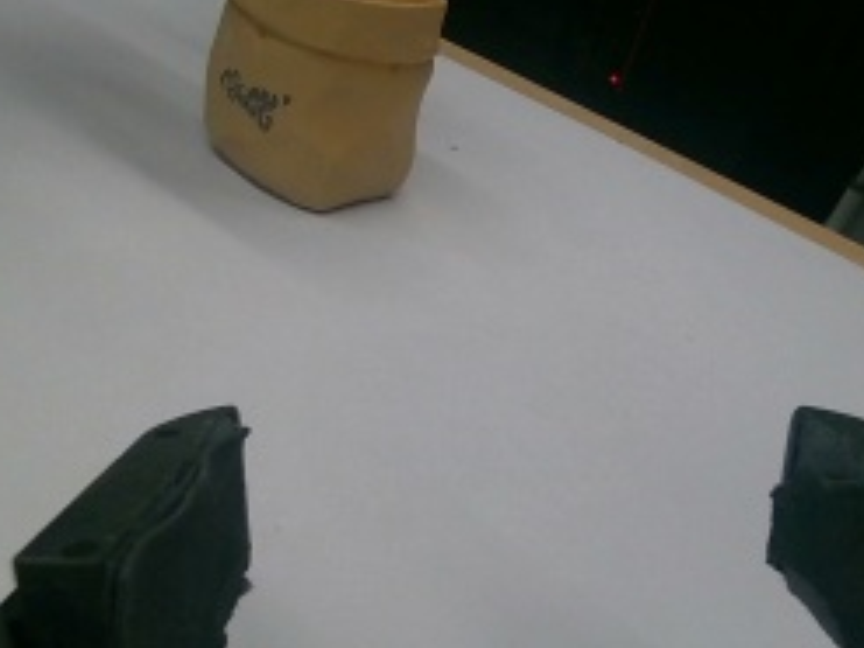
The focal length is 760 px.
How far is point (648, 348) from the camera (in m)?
0.27
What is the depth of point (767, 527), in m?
0.21
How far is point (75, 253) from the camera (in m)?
0.23
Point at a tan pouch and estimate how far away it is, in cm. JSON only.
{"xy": [313, 103], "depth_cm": 26.1}
